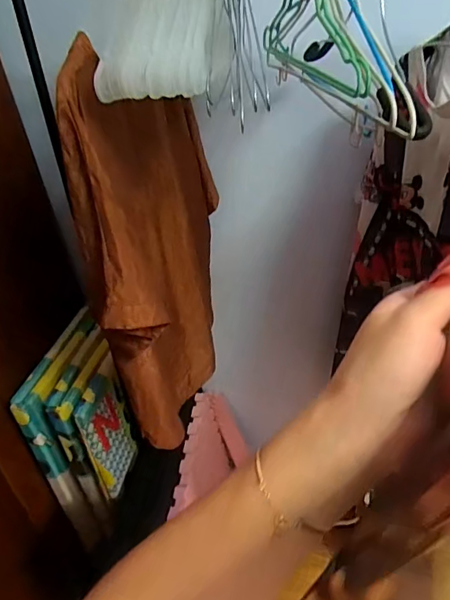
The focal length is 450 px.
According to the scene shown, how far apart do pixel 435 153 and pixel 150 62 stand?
400 mm

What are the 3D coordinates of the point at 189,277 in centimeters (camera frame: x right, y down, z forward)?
(-6.5, -4.2, 81.9)

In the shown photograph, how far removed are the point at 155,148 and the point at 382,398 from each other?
0.578 metres

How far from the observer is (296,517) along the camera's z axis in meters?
0.239

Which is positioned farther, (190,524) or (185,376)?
(185,376)

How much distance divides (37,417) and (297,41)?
32.83 inches

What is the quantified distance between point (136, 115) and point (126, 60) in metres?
0.185

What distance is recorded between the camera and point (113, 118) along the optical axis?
563 mm

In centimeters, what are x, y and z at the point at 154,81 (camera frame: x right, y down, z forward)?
(-7.2, -22.4, 45.9)

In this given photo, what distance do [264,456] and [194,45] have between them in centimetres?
41.9

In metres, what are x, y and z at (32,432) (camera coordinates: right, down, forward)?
(-0.385, 0.265, 0.899)

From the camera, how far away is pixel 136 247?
56.5 centimetres

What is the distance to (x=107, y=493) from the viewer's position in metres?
0.989

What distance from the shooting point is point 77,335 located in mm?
1038

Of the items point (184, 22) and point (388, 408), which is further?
point (184, 22)

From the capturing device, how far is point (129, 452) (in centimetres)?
105.6

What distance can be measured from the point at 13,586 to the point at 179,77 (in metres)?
1.065

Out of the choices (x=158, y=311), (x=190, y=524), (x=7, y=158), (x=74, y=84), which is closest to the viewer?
(x=190, y=524)

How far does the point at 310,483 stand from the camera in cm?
23.7

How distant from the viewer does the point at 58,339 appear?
103.1cm

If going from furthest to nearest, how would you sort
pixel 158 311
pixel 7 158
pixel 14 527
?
pixel 14 527
pixel 7 158
pixel 158 311

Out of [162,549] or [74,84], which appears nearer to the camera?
[162,549]

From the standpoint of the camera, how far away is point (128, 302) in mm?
551
